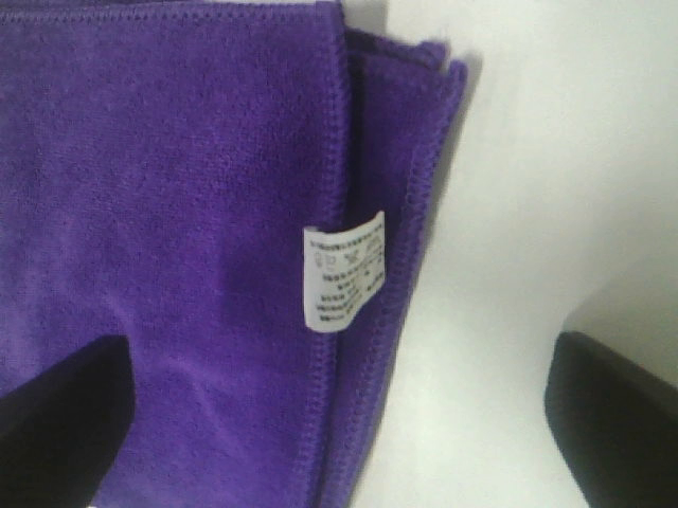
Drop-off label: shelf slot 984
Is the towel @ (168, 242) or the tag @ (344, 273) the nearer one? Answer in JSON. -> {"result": "tag"}
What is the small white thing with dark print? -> A fabric care label
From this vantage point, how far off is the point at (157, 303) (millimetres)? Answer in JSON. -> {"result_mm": 169}
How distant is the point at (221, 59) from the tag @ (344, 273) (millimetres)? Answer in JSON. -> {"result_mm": 67}
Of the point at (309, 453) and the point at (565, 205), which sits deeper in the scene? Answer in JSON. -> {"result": "point at (309, 453)"}
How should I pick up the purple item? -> Pinch the folded fabric gently through all its layers so that it stays folded.
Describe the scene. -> A folded purple cloth with stitched edges lies on a pale, plain surface. A small white label with dark printing sticks out from one of its edges. Two dark, blurry gripper fingers show at the lower left and lower right.
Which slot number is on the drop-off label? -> Slot 984
